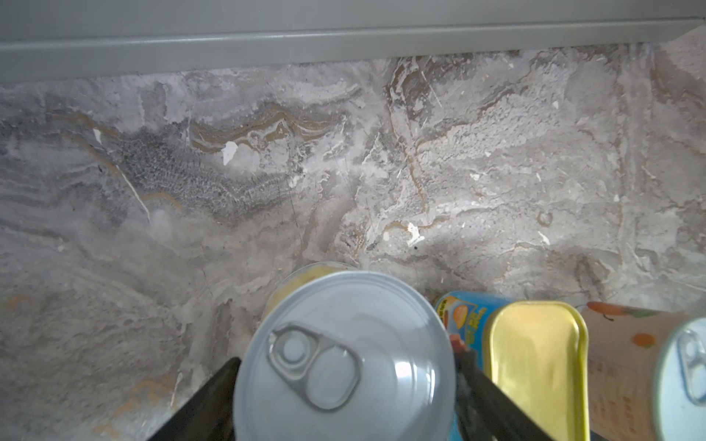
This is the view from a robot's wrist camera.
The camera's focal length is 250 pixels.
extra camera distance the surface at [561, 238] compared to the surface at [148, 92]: 2 inches
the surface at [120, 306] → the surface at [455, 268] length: 7 inches
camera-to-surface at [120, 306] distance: 5 inches
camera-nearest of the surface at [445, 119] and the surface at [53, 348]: the surface at [53, 348]
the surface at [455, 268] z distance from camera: 6 inches
